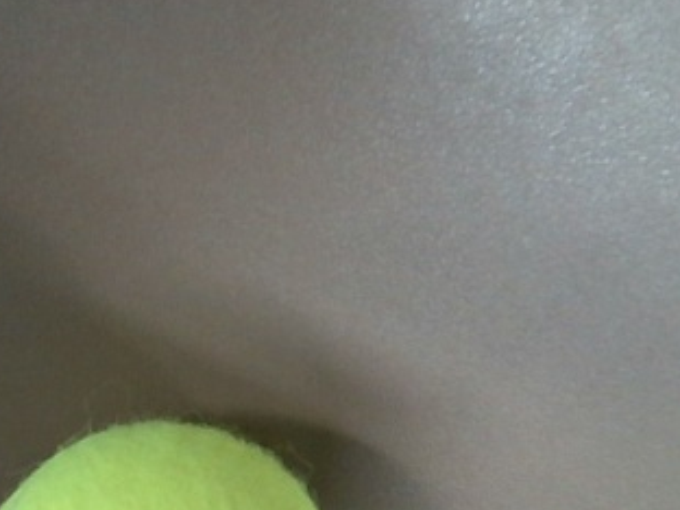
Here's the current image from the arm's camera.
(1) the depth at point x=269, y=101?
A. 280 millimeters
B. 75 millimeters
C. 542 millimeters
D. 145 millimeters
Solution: D.
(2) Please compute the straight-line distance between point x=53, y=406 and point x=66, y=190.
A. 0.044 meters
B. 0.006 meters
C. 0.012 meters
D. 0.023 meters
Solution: A.
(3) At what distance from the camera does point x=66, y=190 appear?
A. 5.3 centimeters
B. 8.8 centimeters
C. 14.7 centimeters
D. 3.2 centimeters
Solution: C.
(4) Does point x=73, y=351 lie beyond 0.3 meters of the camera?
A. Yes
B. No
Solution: B.
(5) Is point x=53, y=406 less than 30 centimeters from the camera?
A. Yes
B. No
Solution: A.
